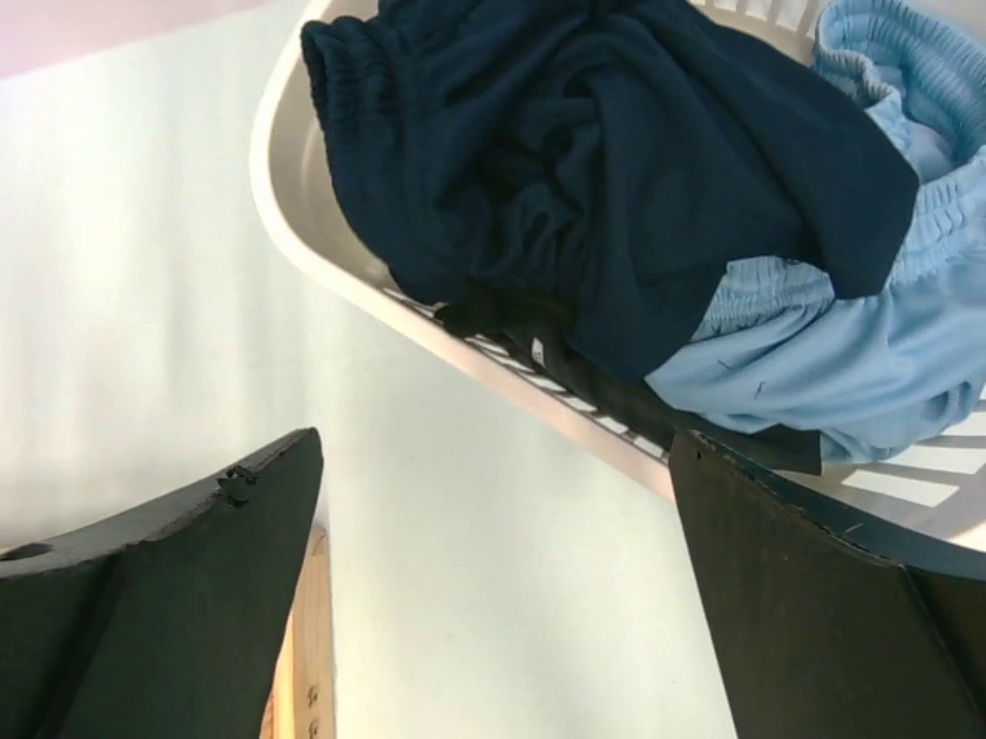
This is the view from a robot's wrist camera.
> Find the left/right offset of the white plastic basket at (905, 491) relative to the tips of the gripper.
0.196 metres to the right
> How far ahead along the tool axis is the white plastic basket from the TCP?
0.055 metres
